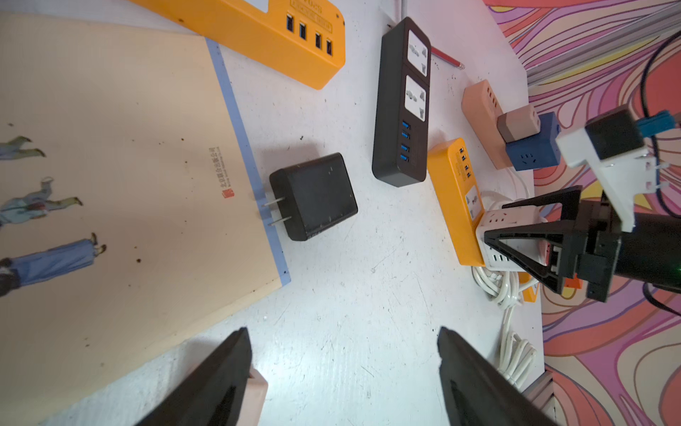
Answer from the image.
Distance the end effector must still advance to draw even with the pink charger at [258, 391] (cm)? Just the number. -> 1.3
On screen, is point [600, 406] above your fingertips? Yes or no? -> No.
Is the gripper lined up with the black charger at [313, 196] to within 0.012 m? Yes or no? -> No.
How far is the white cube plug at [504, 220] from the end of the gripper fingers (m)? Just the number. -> 0.269
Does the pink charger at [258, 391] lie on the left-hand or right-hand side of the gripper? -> left
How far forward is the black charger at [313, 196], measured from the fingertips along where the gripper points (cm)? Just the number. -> 8.8
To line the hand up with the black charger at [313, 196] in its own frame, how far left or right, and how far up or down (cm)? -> left by 2.0, up by 2.2
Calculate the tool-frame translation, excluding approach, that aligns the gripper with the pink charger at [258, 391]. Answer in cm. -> left by 4.7, down by 5.6
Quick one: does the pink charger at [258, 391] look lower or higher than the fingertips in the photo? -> Lower.
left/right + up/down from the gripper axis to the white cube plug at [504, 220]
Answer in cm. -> right by 19.1, down by 4.9
